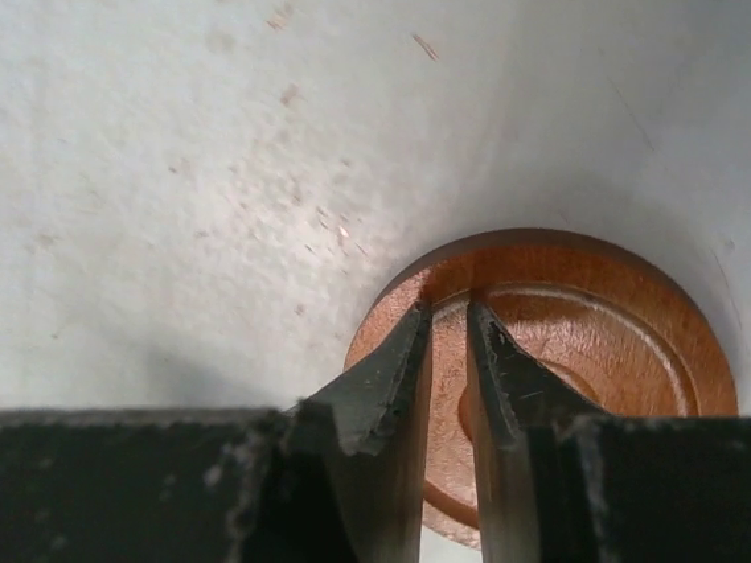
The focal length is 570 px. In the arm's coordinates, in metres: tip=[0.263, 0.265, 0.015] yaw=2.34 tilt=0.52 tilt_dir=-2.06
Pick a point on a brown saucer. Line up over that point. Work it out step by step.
Brown saucer: at (598, 325)
Where the gripper would land: (449, 306)
Gap right in the image ≈ 0.040 m
Gap up in the image ≈ -0.004 m
Image right, in the arm's axes = (cos(yaw), sin(yaw)) = (cos(2.34), sin(2.34)) = (-0.696, 0.718)
Image up, in the arm's axes = (-sin(yaw), cos(yaw)) = (-0.718, -0.696)
Move = gap right × image right + gap up × image up = 0.040 × (-0.696, 0.718) + (-0.004) × (-0.718, -0.696) = (-0.025, 0.032) m
Target = tip + move = (0.263, 0.265) + (-0.025, 0.032) = (0.238, 0.297) m
Distance to move = √((-0.025)² + 0.032²) = 0.041 m
Lined up already (within 0.02 m)? 0.041 ≥ 0.02, so no
